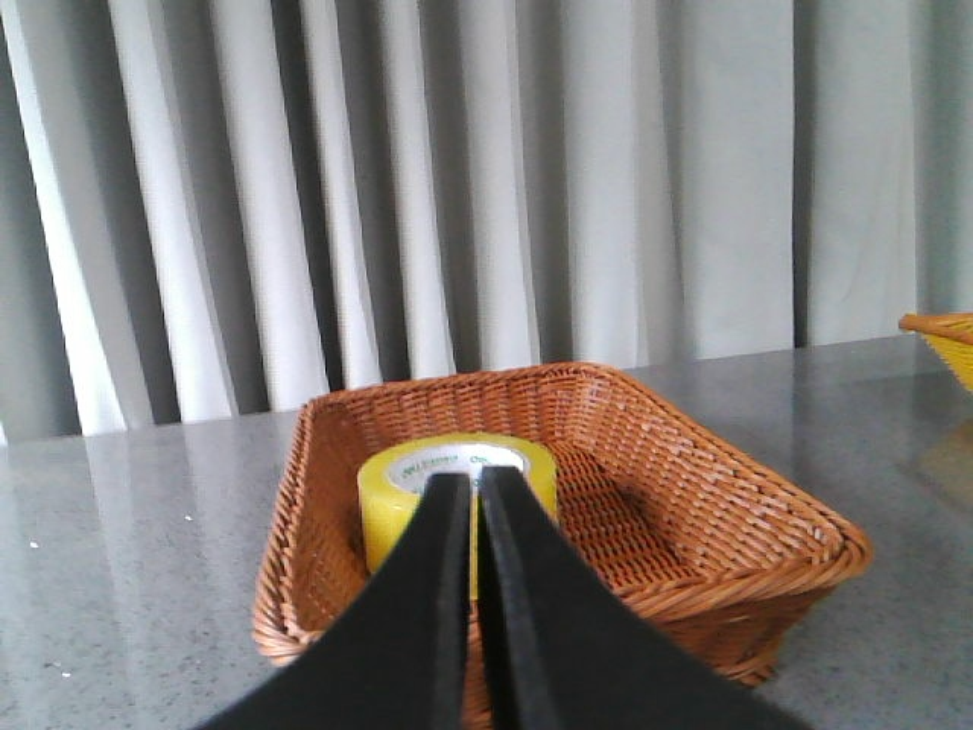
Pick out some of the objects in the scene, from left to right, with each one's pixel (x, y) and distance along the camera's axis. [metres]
- white curtain: [213, 209]; 0.737 m
- yellow tape roll: [391, 482]; 0.402 m
- brown wicker basket: [700, 539]; 0.392 m

